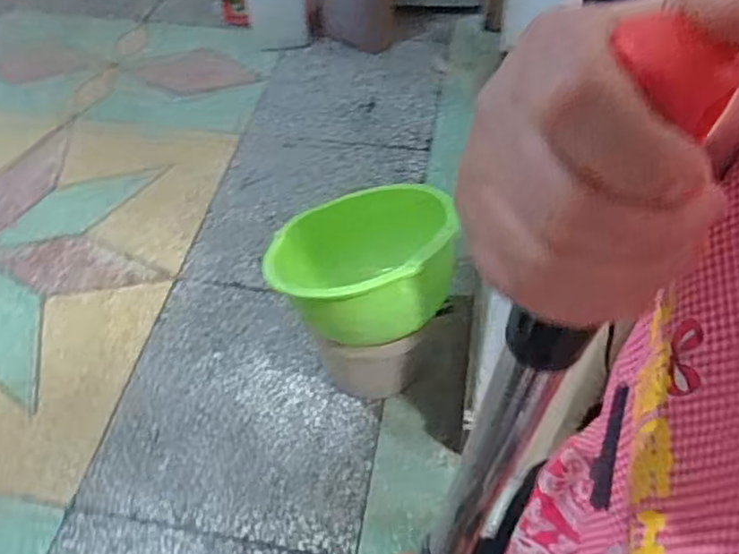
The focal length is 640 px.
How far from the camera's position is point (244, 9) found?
2550mm

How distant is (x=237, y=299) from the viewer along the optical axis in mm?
1717

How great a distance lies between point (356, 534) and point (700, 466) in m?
1.18

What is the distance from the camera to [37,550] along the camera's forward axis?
1.31 metres

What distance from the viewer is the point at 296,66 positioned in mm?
2537

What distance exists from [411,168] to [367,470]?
105.5 cm

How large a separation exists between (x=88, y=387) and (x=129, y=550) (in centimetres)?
43.0

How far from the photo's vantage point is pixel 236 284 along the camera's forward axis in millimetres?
1750

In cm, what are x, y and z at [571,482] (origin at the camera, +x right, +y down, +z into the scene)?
(13.6, 13.8, 43.5)

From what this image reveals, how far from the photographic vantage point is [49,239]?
6.283 feet

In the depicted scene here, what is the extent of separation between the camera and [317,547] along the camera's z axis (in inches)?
50.92

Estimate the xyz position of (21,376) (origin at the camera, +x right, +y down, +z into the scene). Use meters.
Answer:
(-0.875, 0.248, 1.621)

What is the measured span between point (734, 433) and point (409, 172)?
192.6cm

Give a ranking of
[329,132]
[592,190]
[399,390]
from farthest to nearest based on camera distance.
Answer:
1. [329,132]
2. [399,390]
3. [592,190]

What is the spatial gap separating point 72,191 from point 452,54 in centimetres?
154.0

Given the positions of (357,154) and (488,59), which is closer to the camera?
(357,154)

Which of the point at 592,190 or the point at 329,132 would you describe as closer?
the point at 592,190

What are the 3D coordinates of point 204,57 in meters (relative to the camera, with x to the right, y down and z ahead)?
(-0.693, -0.924, 2.690)

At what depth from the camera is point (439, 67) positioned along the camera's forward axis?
2502mm

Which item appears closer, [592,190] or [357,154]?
[592,190]

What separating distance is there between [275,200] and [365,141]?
0.43m

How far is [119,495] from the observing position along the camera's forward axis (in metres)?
1.37

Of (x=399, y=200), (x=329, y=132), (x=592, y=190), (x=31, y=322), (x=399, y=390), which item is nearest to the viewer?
(x=592, y=190)
